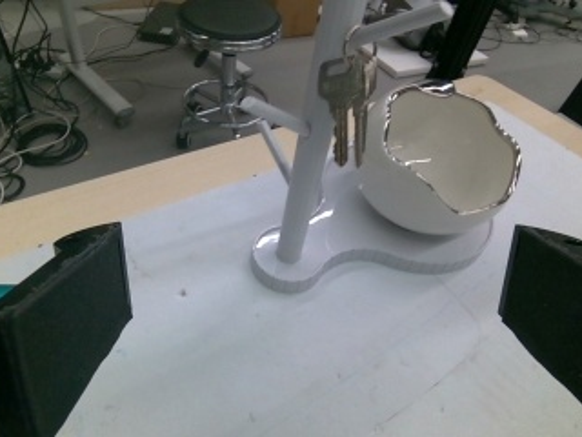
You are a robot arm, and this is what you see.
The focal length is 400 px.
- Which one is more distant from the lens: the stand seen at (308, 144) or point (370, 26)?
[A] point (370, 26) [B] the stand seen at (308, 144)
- B
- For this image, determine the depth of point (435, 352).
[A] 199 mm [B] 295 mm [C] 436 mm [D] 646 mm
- B
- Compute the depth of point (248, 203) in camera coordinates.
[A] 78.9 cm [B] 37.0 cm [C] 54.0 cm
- B
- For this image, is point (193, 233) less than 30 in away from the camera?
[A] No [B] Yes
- B
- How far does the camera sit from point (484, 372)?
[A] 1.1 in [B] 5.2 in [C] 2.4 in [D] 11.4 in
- D
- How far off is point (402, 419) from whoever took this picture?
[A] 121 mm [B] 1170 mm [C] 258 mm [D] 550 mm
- C
